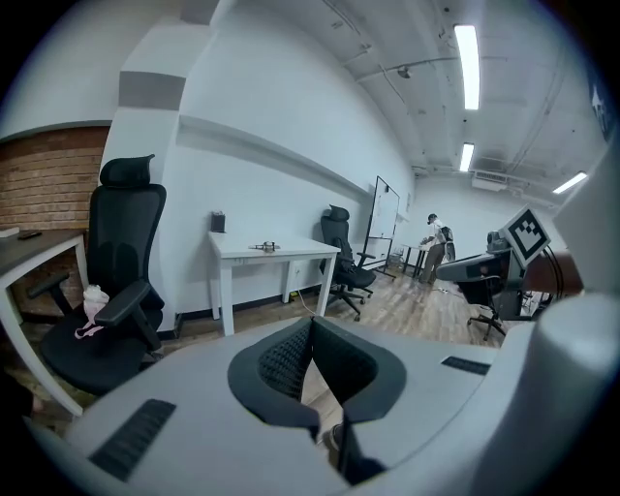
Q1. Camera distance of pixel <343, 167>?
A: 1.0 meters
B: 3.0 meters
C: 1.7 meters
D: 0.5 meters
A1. C

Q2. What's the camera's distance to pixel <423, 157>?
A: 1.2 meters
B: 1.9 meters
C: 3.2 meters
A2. C

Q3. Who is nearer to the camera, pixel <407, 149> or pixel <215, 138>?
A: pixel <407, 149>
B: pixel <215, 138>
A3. B

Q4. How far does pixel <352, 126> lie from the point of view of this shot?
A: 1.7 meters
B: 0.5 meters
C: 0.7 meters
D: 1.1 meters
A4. A

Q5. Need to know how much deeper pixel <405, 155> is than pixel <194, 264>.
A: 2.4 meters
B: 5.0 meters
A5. A

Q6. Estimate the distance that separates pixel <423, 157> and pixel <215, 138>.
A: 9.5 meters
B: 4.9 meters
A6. B

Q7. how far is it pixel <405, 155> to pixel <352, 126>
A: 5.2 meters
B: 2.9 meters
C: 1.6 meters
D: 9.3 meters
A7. B

